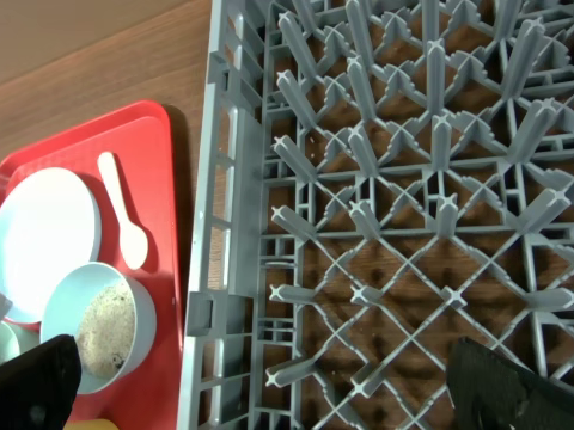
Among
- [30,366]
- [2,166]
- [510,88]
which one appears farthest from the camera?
[2,166]

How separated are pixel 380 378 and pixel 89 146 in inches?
16.33

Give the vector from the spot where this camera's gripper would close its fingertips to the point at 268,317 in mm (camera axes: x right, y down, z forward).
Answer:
(-10, 52, 232)

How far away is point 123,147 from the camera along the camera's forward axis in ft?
1.457

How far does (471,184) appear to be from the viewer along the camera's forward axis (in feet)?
0.971

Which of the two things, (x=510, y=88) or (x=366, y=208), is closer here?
(x=366, y=208)

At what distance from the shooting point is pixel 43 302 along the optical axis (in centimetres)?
42.8

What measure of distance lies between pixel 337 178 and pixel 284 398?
18.5 cm

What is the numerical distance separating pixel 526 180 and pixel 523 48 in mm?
92

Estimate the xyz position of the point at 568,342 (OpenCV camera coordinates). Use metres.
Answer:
(0.181, 0.082, 0.260)

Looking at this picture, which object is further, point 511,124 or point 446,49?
point 446,49

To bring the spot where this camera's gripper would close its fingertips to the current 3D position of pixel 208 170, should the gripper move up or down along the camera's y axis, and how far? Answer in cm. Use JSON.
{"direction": "up", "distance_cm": 6.7}

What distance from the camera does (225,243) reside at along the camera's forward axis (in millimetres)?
301

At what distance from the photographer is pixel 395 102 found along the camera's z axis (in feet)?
1.112

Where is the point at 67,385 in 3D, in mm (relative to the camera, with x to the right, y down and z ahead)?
(-51, 40, 87)

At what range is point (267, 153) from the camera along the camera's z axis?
0.358 meters

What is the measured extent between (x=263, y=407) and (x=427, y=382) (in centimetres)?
12.5

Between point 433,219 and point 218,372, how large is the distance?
196 millimetres

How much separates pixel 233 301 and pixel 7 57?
0.519 meters

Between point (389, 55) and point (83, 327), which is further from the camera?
point (83, 327)

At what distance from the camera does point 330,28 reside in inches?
14.02

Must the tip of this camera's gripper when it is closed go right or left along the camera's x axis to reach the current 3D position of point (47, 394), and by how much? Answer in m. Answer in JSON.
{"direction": "left", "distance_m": 0.045}

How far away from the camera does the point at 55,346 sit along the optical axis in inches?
3.24

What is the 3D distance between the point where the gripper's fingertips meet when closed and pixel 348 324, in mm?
223

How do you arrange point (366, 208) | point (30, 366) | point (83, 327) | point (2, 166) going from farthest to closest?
point (2, 166)
point (83, 327)
point (366, 208)
point (30, 366)

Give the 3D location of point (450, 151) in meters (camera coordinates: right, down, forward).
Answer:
(0.119, -0.047, 0.290)

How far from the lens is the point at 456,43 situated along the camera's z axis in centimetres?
33.5
